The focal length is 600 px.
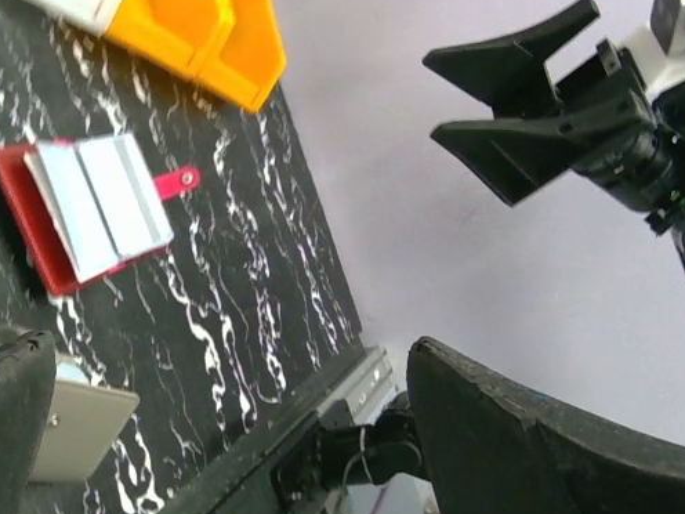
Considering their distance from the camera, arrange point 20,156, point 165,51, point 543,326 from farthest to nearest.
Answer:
1. point 543,326
2. point 165,51
3. point 20,156

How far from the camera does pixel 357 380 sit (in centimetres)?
81.9

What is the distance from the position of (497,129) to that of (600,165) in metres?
0.074

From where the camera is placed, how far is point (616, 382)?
0.831 meters

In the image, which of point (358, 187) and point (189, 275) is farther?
point (358, 187)

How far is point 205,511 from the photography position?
47.1cm

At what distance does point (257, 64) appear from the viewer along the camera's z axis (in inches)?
26.98

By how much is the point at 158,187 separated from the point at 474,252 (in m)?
0.479

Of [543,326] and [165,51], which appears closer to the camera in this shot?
[165,51]

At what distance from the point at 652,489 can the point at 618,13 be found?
2.629 ft

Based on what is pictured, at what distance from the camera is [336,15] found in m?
0.854

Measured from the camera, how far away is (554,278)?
829 mm

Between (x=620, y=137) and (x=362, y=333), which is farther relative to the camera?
(x=362, y=333)

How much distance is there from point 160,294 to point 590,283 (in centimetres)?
56.6

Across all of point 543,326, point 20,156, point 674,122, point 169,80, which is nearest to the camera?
point 20,156

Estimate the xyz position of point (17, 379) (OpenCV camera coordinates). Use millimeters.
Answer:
(-67, 25, 114)

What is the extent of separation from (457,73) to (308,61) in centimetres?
44.8

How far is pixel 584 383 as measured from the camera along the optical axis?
2.767 feet

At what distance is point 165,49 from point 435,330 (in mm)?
553

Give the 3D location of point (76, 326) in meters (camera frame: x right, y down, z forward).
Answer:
(-0.187, 0.049, 0.396)

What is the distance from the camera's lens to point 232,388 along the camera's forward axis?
21.61 inches

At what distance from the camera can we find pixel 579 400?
85.0 centimetres

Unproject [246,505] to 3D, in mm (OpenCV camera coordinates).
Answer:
(-86, 223, 524)
